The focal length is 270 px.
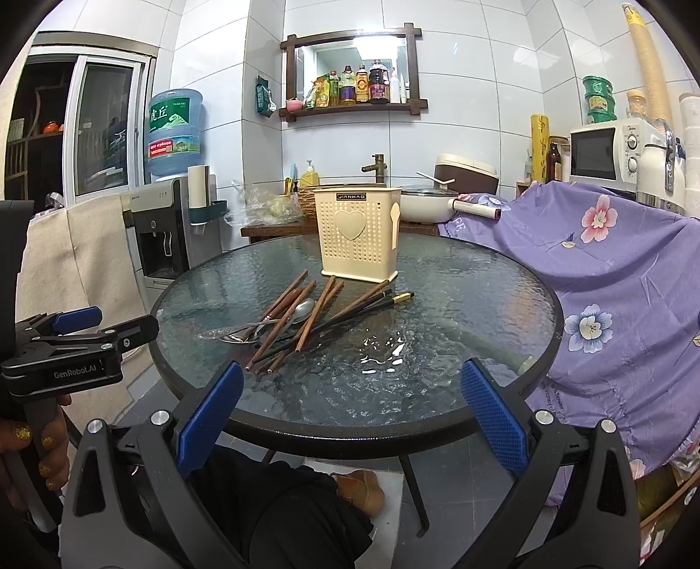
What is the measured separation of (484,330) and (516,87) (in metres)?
1.474

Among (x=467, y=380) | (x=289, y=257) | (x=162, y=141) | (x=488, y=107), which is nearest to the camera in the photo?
(x=467, y=380)

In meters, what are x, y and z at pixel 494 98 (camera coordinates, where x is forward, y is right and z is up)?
(1.015, 0.755, 0.968)

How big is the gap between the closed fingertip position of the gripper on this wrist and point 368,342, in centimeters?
17.5

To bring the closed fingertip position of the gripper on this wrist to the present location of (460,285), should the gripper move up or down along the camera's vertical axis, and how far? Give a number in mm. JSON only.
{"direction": "up", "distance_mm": 32}

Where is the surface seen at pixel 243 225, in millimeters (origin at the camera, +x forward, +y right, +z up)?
(1060, -447, 244)

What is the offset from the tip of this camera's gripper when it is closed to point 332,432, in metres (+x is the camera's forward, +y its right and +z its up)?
(0.052, -0.014, -0.076)

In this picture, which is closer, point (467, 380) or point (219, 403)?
point (219, 403)

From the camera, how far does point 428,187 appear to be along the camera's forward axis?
103.4 cm

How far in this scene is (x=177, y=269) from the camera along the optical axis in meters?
0.960

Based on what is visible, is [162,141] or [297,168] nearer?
[162,141]

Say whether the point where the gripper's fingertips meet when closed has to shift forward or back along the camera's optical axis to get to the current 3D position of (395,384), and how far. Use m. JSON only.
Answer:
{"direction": "forward", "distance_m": 0.105}

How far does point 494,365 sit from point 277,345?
0.238m

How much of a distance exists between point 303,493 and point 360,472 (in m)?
0.422

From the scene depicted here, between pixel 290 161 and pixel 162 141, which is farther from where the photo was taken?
pixel 290 161

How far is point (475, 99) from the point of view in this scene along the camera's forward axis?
1044 mm

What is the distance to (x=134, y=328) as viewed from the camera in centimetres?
13.4

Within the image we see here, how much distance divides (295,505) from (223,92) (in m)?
1.415

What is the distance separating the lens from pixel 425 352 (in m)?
0.278

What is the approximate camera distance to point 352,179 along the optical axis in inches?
53.05

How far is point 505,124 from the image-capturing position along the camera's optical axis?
1058 mm

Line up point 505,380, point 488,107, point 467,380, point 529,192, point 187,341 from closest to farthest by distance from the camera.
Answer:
point 467,380 → point 505,380 → point 187,341 → point 529,192 → point 488,107

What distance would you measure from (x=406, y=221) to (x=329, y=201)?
0.608 meters

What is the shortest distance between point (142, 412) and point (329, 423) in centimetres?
128.2

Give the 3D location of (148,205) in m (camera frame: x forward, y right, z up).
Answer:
(0.849, -0.827, 0.319)

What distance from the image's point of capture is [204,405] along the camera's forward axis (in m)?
0.074

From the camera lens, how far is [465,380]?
0.106 meters
